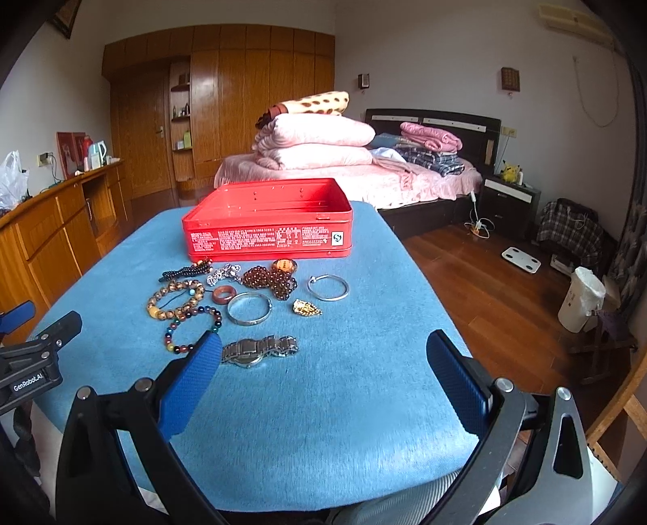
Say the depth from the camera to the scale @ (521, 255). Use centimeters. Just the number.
141.9
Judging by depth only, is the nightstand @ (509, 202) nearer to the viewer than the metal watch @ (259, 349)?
nope
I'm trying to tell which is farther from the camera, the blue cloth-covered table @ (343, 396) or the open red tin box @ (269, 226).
open red tin box
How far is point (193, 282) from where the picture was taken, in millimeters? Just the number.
280
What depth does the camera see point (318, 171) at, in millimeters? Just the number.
1251
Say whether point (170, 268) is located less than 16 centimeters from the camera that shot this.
nope
